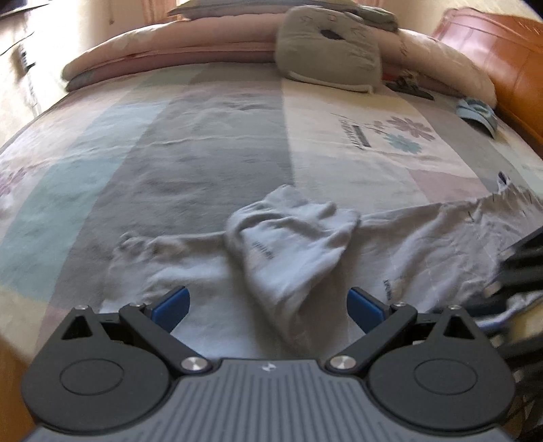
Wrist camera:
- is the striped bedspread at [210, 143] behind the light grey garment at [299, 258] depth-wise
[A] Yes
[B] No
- A
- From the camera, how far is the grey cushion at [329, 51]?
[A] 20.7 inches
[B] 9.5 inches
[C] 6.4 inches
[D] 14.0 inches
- A
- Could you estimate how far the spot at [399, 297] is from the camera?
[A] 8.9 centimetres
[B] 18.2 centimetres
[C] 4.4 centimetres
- B
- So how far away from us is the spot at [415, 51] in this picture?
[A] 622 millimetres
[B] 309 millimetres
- A
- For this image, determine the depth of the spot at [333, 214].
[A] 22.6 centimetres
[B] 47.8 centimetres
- A
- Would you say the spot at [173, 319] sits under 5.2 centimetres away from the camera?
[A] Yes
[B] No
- B
